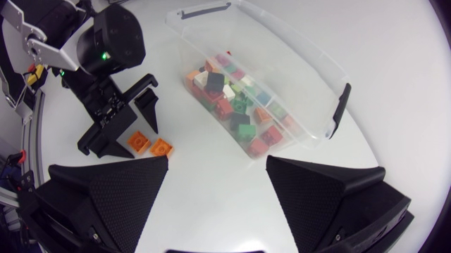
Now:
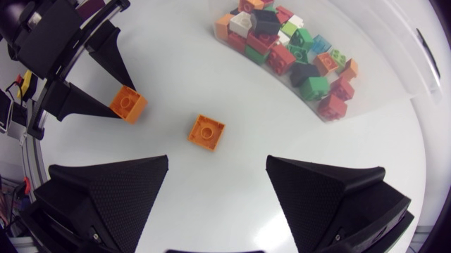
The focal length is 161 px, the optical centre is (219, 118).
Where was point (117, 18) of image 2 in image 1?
hidden
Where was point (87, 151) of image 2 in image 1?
hidden
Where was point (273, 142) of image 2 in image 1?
[206, 165]
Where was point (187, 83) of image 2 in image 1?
[158, 116]
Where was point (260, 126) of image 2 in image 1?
[199, 153]
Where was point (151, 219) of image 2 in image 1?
hidden
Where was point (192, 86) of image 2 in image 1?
[161, 118]
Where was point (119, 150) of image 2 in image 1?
hidden
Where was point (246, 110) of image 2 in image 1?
[192, 141]
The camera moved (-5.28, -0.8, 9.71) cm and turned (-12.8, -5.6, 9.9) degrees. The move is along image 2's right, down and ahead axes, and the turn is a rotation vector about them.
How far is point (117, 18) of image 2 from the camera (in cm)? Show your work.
In image 1: hidden, so can't triangulate
Depth by eye ≈ 27.5 cm
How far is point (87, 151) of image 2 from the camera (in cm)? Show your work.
In image 1: hidden, so can't triangulate
Depth by eye ≈ 18.4 cm
